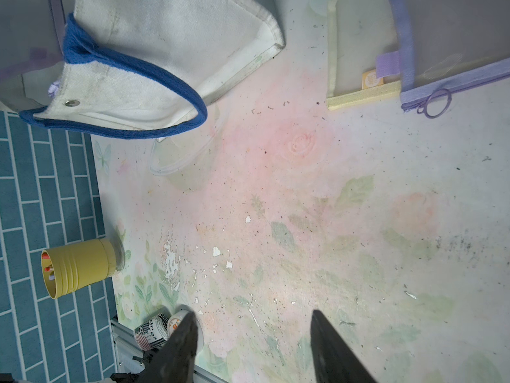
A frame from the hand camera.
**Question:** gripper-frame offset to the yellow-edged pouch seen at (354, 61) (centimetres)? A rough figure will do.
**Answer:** Move 12 centimetres to the right, 10 centimetres up and 23 centimetres forward.

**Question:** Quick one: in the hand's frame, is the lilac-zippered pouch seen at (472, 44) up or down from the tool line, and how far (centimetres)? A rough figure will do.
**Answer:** Go 11 centimetres up.

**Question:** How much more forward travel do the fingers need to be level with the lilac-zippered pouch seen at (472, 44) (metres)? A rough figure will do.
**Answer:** Roughly 0.17 metres.

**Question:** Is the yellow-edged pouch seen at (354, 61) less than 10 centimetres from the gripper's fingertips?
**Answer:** no

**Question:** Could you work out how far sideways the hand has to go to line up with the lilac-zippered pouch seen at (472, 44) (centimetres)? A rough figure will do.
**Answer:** It's 20 centimetres to the right.

